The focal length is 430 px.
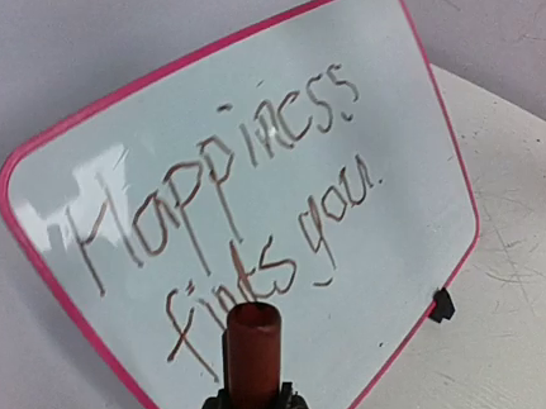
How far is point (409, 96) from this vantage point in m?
0.344

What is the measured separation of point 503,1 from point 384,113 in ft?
1.499

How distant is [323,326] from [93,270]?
0.529 feet

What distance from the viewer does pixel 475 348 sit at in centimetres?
36.3

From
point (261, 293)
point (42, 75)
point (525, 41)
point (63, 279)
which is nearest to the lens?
point (63, 279)

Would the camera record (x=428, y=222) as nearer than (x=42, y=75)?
Yes

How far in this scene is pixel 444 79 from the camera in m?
0.672

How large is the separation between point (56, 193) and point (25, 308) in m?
0.282

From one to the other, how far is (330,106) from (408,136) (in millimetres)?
91

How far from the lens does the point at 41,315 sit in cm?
38.8

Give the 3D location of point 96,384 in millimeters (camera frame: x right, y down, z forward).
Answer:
(-157, 163, 343)

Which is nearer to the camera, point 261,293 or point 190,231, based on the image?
point 190,231

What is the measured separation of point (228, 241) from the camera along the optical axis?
9.56 inches

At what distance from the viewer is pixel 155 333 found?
21.6 cm

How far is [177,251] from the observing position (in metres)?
0.224

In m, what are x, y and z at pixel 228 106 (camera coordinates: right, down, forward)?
(-0.025, -0.056, 0.242)

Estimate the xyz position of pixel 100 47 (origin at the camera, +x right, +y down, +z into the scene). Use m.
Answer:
(-0.250, -0.228, 0.565)

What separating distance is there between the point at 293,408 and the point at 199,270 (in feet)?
0.506

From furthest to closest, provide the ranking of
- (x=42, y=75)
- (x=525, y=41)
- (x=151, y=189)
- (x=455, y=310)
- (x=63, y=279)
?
(x=525, y=41) > (x=42, y=75) > (x=455, y=310) > (x=151, y=189) > (x=63, y=279)

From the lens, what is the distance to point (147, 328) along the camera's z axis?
0.699ft

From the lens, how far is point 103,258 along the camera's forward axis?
0.655 ft

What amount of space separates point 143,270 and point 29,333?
0.258m

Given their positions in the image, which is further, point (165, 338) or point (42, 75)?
point (42, 75)
